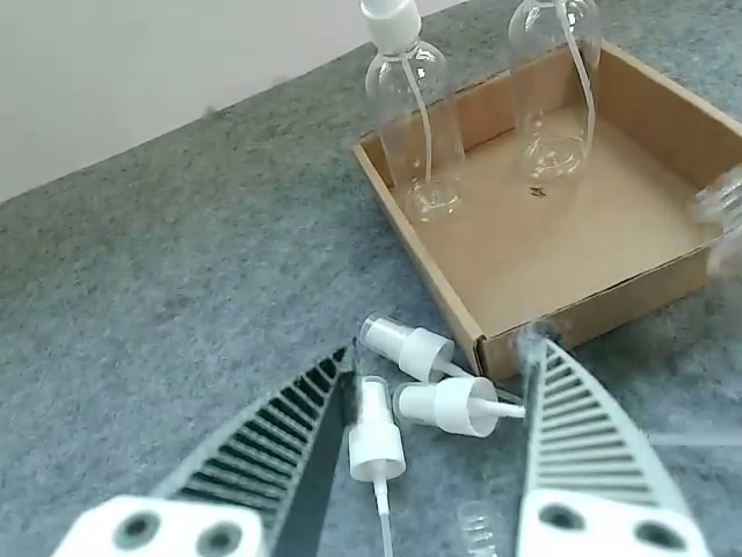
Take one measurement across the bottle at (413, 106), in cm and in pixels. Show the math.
Actual size ≈ 3.8 cm
Opposite edges: (374, 114), (451, 99)
Apparent size = √((451 - 374)² + (114 - 99)²) = 78 px
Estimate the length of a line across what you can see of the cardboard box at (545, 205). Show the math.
Actual size ≈ 15.5 cm
Opposite edges: (419, 266), (730, 118)
Apparent size = √((730 - 419)² + (266 - 118)²) = 344 px
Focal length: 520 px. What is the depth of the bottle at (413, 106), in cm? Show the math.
Depth = focal length · actual size / apparent size = 520 · 3.8 / 78 = 25.3 cm
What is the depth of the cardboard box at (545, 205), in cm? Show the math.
Depth = focal length · actual size / apparent size = 520 · 15.5 / 344 = 23.4 cm
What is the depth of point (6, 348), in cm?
33.6
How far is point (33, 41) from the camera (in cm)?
37.6
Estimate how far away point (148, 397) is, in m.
0.281
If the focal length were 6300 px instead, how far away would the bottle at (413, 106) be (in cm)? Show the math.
Depth = focal length · actual size / apparent size = 6300 · 3.8 / 78 = 306.9 cm
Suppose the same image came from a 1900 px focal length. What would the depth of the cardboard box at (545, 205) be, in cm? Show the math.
Depth = focal length · actual size / apparent size = 1900 · 15.5 / 344 = 85.6 cm
